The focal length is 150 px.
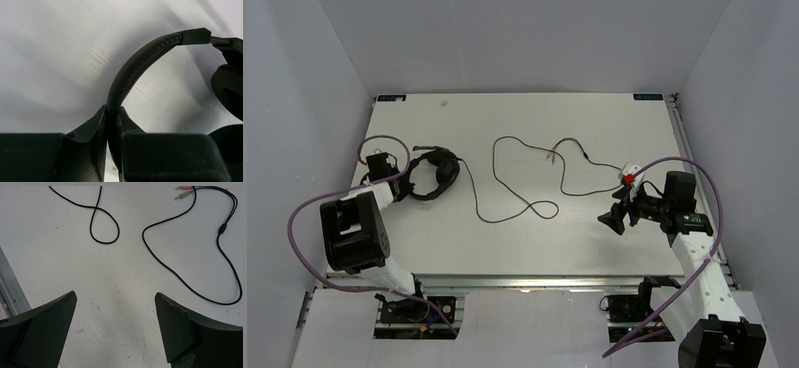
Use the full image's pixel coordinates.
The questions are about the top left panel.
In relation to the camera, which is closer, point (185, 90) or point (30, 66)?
point (30, 66)

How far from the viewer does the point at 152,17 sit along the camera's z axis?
0.14 meters

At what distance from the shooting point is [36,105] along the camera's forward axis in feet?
0.42

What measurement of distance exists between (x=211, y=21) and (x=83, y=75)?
15.2cm

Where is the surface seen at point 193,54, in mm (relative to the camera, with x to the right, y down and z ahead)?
(85, -43, 167)

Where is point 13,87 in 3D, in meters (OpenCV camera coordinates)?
(-0.086, -0.004, 0.120)

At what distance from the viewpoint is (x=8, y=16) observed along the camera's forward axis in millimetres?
108

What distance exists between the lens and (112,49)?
0.14 metres

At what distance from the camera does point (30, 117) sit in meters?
0.13

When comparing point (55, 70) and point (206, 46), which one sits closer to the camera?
point (55, 70)

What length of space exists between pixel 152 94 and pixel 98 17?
9.3cm

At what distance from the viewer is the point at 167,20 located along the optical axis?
147mm

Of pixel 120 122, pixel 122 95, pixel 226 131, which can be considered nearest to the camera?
pixel 120 122

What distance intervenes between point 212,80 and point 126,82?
119 mm

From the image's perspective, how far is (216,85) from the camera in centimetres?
17.2

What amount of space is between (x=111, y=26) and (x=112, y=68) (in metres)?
0.04

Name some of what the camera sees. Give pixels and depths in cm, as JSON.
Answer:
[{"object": "headband", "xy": [140, 65], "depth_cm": 11.6}]

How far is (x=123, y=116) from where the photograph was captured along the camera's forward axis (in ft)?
0.35
